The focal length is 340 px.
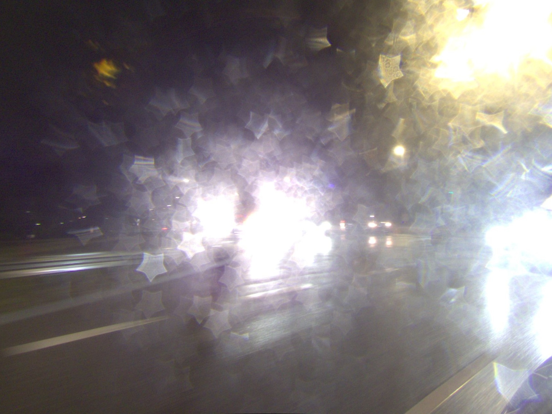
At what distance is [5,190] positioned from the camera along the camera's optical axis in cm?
5112

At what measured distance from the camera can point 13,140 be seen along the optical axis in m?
75.2

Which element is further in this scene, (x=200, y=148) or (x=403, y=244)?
(x=200, y=148)

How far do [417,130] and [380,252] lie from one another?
38494mm

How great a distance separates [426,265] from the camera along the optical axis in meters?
8.72

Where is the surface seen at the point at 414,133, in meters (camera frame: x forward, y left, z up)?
(43.40, -17.48, 8.88)

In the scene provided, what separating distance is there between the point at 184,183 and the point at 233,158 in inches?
1651

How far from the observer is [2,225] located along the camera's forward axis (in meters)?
48.9

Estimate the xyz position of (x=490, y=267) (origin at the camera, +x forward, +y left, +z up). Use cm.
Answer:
(844, -521, -142)

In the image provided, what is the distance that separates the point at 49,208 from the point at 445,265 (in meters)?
62.2

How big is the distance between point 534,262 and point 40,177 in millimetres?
62828

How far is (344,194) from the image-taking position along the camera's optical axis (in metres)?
60.3

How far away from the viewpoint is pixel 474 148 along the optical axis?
41.0 meters

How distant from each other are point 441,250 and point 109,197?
62.8m

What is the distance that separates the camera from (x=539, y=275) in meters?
8.56

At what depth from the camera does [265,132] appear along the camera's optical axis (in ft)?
54.5

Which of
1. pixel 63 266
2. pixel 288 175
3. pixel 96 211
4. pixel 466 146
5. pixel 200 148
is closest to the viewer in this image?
pixel 63 266

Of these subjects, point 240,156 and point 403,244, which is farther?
point 240,156

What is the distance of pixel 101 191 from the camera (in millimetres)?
66387

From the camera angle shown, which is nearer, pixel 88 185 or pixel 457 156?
pixel 457 156

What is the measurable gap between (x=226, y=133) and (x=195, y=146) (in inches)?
66.5

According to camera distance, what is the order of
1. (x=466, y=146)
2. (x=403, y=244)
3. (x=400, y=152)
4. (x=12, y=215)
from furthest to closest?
(x=12, y=215) > (x=400, y=152) > (x=466, y=146) > (x=403, y=244)

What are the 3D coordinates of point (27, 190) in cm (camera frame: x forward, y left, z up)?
(6235, 4606, 297)
